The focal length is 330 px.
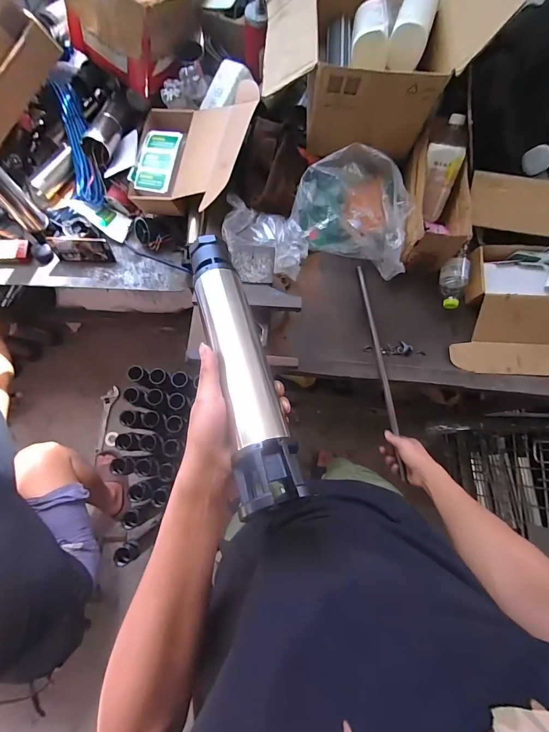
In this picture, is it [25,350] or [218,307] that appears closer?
[218,307]

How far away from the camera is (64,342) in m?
1.57

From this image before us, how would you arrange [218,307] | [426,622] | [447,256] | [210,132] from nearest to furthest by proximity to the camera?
[426,622], [218,307], [447,256], [210,132]

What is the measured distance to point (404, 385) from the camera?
1297mm

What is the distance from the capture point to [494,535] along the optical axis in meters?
0.43

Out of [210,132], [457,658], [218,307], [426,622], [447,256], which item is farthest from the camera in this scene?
[210,132]

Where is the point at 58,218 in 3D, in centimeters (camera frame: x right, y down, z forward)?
(-63.5, -43.4, 97.7)

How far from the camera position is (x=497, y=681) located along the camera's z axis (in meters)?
0.20

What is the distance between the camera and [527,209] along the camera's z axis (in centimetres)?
77.8

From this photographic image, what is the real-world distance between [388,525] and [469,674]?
20.8 centimetres

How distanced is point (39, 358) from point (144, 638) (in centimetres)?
161.2

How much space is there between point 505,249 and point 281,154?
1.967 feet

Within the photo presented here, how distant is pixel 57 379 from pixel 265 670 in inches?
67.61

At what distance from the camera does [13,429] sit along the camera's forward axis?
1.47 meters

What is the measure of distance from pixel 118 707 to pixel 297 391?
1271mm

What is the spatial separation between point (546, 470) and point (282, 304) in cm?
87.1

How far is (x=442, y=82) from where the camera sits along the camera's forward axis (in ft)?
2.17

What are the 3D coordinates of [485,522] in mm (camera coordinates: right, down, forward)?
(289, 214, 455)

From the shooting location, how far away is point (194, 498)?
0.32m

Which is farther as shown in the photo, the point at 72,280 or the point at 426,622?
the point at 72,280

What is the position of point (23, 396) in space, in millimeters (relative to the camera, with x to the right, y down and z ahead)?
(-1148, 138, 1519)

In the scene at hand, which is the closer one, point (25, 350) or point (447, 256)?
point (447, 256)

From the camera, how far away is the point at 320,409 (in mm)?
1498
